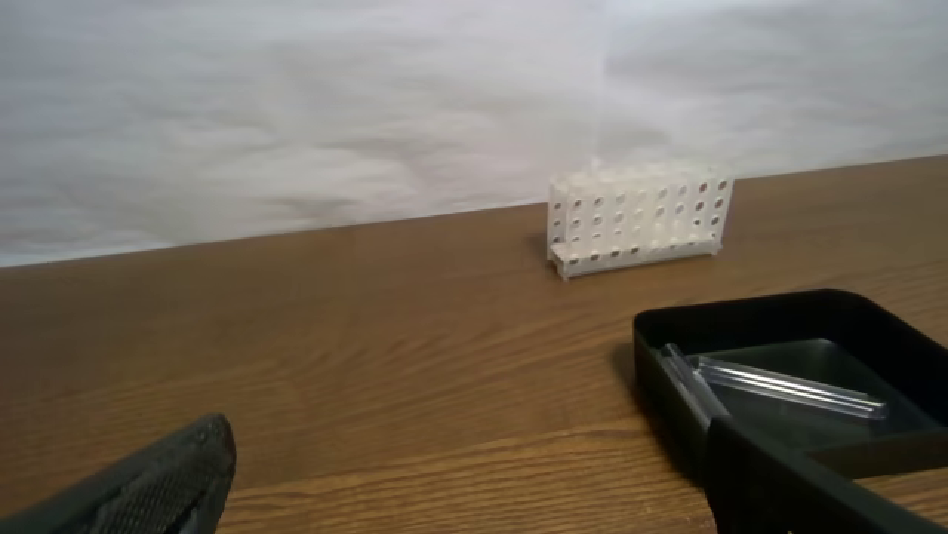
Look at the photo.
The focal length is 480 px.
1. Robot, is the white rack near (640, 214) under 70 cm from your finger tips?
Yes.
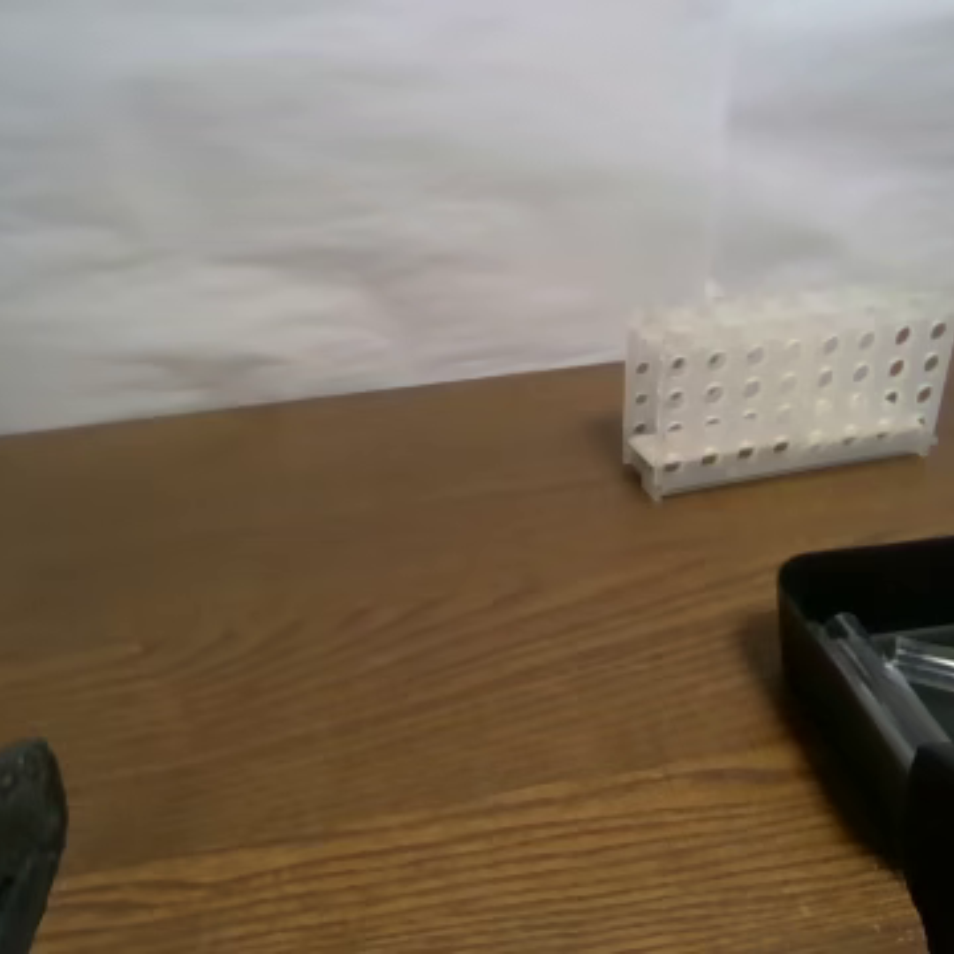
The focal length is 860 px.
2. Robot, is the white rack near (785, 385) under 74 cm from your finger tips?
Yes.
